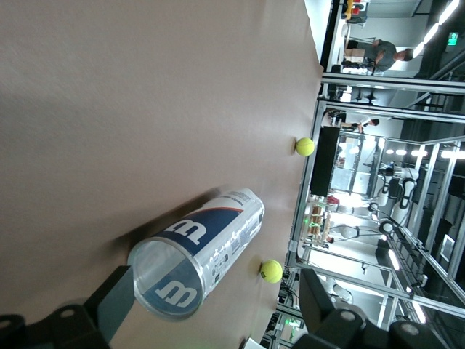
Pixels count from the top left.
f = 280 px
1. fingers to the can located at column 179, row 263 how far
Estimated at 9.8 cm.
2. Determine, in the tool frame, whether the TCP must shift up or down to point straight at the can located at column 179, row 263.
You'd move down.
